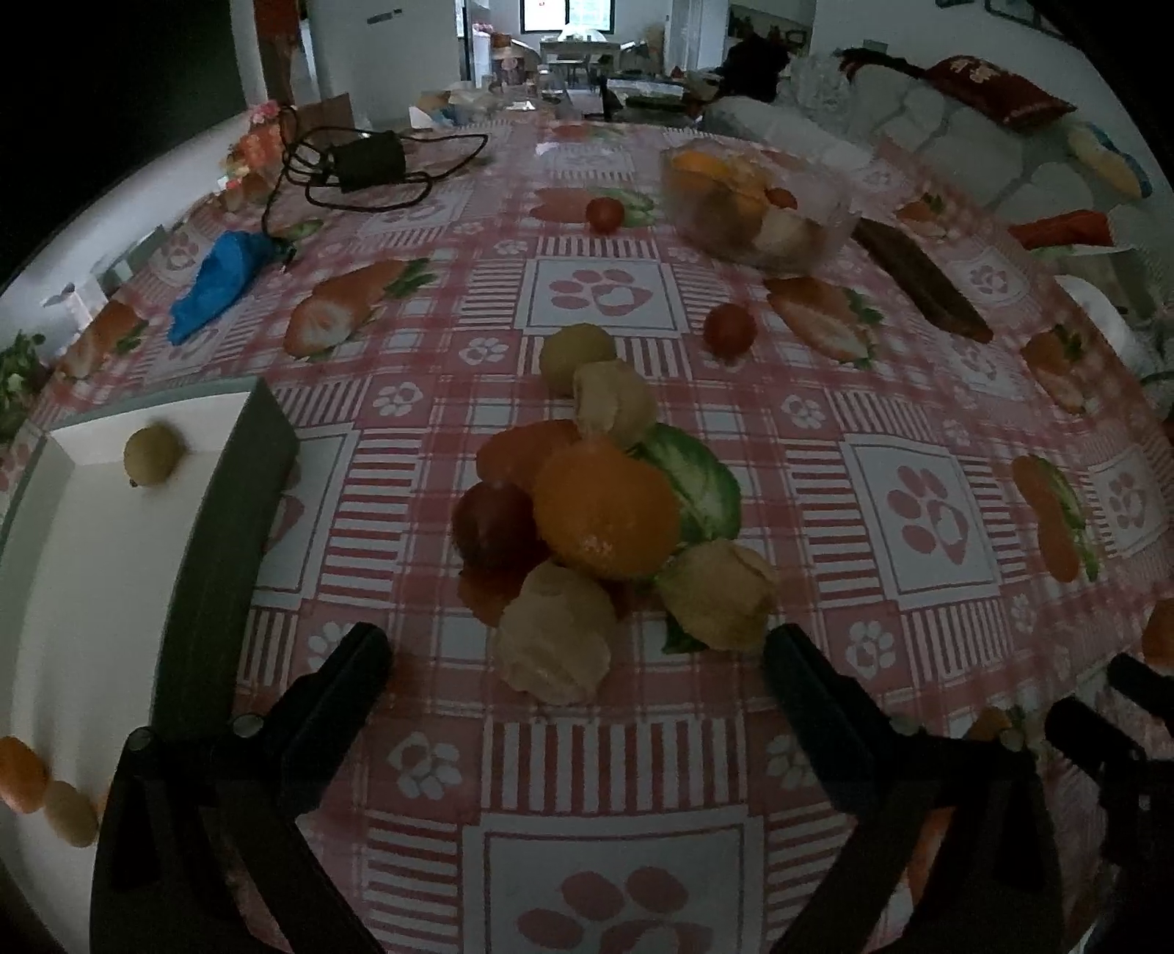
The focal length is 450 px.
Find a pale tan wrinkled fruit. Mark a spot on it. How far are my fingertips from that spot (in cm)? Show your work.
Where the fingertips would meet: at (575, 618), depth ≈ 13.1 cm
Pale tan wrinkled fruit: at (548, 647), depth ≈ 9.5 cm
Ahead = object depth - fingertip depth = 9.5 - 13.1 = -3.6 cm
Right of the fingertips ≈ -0.6 cm
Down from the fingertips ≈ -0.3 cm
Distance = √(ahead² + right² + down²) = √((-3.6)² + (-0.6)² + (-0.3)²) = 3.7 cm
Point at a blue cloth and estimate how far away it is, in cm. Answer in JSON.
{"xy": [230, 266], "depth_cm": 20.7}
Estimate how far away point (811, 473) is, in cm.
14.3
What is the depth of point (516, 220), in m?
0.242
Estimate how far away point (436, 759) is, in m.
0.096
